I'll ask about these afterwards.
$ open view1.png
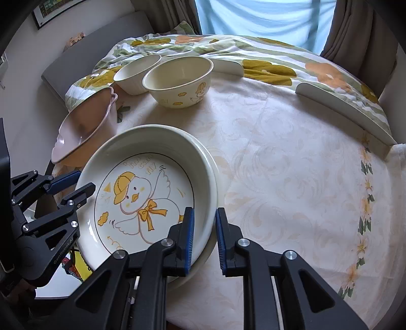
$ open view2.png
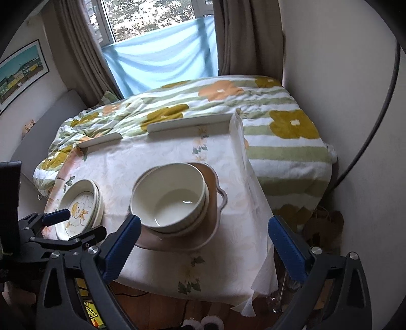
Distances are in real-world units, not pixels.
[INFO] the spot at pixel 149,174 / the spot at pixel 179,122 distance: 22 cm
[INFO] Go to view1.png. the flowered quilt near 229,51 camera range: 67 cm
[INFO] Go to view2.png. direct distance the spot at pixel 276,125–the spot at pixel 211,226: 64 cm
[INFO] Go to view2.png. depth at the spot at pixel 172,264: 22 cm
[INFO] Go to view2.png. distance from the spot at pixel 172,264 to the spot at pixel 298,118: 80 cm
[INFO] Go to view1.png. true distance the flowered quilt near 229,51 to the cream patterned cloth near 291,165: 84 cm
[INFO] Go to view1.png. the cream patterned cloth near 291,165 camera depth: 17 cm
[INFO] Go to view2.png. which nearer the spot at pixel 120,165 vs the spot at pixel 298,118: the spot at pixel 120,165
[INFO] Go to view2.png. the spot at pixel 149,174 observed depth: 25 cm
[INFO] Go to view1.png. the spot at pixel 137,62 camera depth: 28 cm
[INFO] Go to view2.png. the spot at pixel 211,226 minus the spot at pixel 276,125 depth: -46 cm
